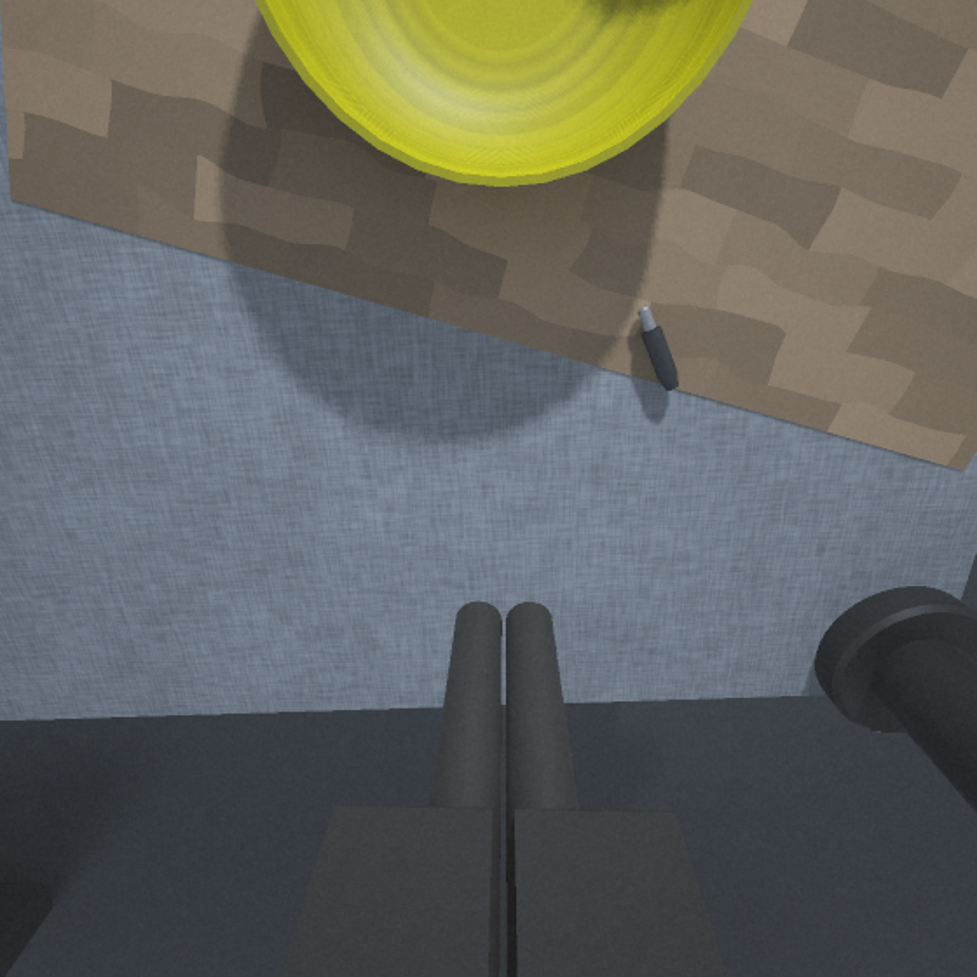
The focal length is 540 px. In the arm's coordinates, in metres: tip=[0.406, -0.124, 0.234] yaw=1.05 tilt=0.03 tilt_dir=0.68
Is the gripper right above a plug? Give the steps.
Plug: pixel (658, 349)
Where the gripper would land: (496, 422)
Gap right in the image ≈ 0.073 m
Gap up in the image ≈ 0.035 m
Image right, in the arm's axes = (cos(yaw), sin(yaw)) = (cos(1.05), sin(1.05)) = (0.498, 0.867)
Image up, in the arm's axes = (-sin(yaw), cos(yaw)) = (-0.867, 0.498)
Move = gap right × image right + gap up × image up = 0.073 × (0.498, 0.867) + 0.035 × (-0.867, 0.498) = (0.006, 0.081) m
Goal = tip + move = (0.406, -0.124) + (0.006, 0.081) = (0.412, -0.043) m
Length of the move = √(0.006² + 0.081²) = 0.081 m
Lined up (within 0.02 m)? 0.081 ≥ 0.02, so no
